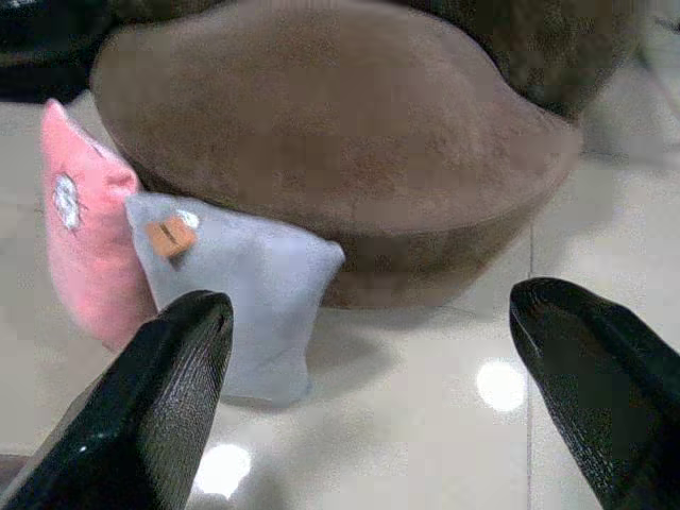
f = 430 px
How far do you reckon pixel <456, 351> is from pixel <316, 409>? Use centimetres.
29.4cm

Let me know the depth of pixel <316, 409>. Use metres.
0.774m

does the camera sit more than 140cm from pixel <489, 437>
nope

